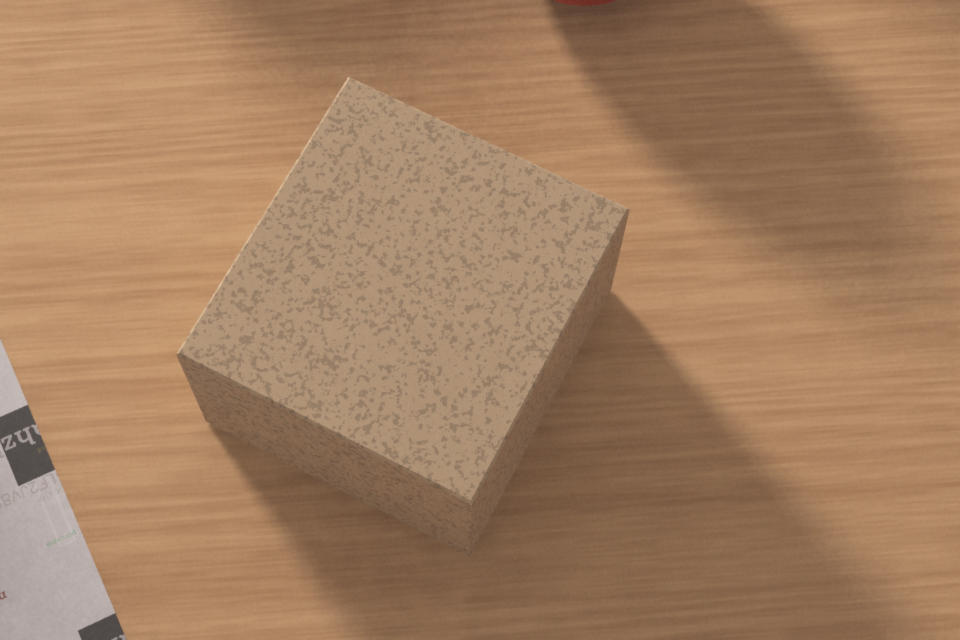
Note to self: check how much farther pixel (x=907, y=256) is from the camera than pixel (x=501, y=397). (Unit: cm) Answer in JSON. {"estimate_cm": 9.2}
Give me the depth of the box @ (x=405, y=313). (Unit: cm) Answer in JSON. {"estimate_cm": 51.7}
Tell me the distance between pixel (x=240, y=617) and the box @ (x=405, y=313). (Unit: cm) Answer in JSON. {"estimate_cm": 11.8}
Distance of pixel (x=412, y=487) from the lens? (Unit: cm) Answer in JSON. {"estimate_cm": 51.4}
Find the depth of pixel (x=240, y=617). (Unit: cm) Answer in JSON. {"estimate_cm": 55.1}
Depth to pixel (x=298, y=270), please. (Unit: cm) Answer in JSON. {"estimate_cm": 52.2}
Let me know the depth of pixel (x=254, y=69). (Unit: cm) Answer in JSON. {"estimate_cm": 62.3}
